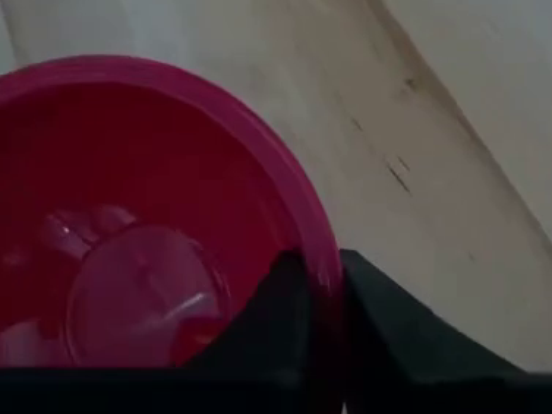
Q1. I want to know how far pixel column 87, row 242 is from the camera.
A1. 135 millimeters

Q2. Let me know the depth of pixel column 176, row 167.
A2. 124 millimeters

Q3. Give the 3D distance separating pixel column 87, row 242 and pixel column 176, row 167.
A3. 36 millimeters

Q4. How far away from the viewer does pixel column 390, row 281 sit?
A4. 89 millimeters

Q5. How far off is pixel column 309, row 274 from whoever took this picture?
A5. 95 millimeters

